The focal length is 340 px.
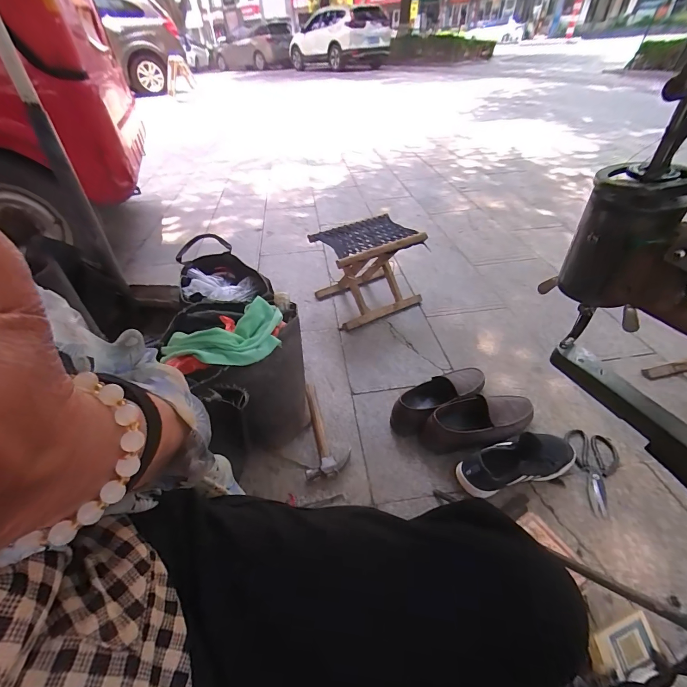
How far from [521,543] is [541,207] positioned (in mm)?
1942

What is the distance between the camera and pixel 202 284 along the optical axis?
97.2cm

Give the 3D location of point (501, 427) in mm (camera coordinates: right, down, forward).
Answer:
(348, 185, 751)

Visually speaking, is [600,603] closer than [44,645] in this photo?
No

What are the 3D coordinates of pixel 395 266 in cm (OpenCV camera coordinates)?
(21.6, -32.0, 142.8)

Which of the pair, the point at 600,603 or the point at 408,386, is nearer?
the point at 600,603

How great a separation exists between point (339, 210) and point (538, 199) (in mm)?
1141

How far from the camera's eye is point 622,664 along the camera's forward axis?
0.474 m

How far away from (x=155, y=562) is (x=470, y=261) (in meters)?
1.435

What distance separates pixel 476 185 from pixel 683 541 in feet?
6.852

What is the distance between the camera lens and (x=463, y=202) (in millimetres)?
2004

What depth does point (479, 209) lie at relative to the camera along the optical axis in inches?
71.68

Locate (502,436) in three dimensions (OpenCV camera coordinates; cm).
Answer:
(34.7, 20.3, 74.5)

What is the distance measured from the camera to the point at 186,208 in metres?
2.250

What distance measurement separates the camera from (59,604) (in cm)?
19.2

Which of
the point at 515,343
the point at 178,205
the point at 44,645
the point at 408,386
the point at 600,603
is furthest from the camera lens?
the point at 178,205

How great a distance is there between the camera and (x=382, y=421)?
32.94 inches

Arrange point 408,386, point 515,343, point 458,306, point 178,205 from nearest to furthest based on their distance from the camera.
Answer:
point 408,386 → point 515,343 → point 458,306 → point 178,205

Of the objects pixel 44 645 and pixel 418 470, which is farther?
pixel 418 470

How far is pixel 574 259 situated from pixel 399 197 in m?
2.134

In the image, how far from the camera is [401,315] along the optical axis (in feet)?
3.753

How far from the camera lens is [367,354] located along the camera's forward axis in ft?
3.309

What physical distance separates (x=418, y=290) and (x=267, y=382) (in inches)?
28.57
